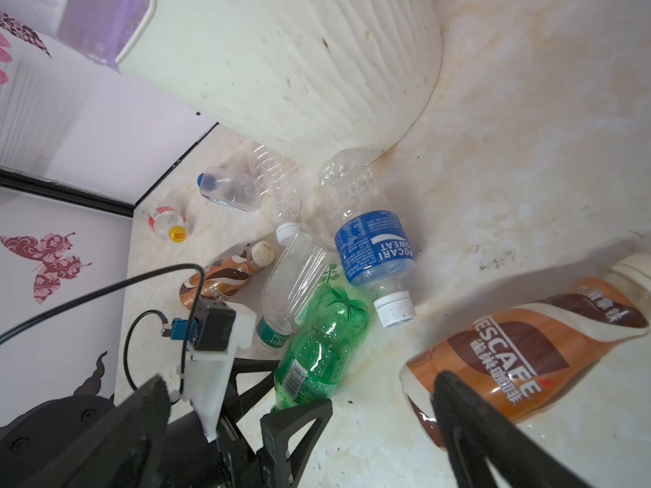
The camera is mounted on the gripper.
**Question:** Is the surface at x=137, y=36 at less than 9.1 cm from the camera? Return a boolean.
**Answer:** false

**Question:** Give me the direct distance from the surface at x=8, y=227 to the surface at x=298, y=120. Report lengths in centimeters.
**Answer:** approx. 84.9 cm

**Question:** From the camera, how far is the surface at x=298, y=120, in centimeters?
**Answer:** approx. 23.7 cm

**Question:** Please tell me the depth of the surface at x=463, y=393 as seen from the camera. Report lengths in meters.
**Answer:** approx. 0.087 m

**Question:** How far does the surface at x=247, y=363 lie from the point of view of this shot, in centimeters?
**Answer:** approx. 30.2 cm

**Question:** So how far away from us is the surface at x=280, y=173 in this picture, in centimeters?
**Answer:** approx. 42.4 cm

